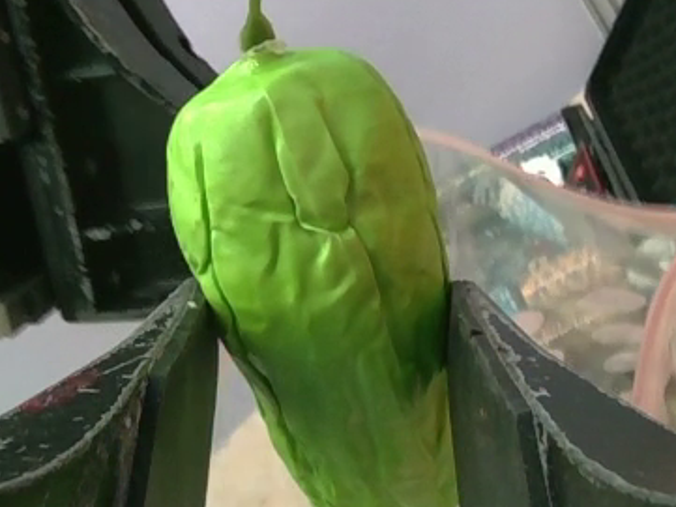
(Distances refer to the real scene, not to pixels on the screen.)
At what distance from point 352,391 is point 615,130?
1.850ft

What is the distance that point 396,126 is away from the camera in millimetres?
127

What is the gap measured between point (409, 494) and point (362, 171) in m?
0.065

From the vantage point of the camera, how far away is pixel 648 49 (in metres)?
0.641

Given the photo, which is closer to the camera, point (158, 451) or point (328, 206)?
point (158, 451)

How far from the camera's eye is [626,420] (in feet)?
0.285

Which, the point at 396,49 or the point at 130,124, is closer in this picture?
the point at 130,124

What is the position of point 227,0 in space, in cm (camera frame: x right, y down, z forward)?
(-10.4, -23.8, 74.9)

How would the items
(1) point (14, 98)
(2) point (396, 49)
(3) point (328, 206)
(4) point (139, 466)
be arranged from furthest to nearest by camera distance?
(2) point (396, 49) → (1) point (14, 98) → (3) point (328, 206) → (4) point (139, 466)

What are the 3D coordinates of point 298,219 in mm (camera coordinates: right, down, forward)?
(-6, -5, 123)

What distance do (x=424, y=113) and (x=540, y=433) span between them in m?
0.789

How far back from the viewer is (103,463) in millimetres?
77

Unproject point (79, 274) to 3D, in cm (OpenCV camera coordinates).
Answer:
(-6.3, 0.5, 20.2)

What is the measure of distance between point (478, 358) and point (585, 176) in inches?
20.51

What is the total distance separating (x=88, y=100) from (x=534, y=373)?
5.35 inches

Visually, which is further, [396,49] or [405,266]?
[396,49]

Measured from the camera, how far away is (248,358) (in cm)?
13.9

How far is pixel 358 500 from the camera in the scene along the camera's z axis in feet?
0.504

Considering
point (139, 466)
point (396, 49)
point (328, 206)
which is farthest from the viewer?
point (396, 49)

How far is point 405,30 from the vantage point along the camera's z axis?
0.823 metres

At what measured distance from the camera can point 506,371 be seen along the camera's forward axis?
0.102 m

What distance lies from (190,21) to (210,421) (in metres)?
0.668

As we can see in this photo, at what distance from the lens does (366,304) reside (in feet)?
0.422
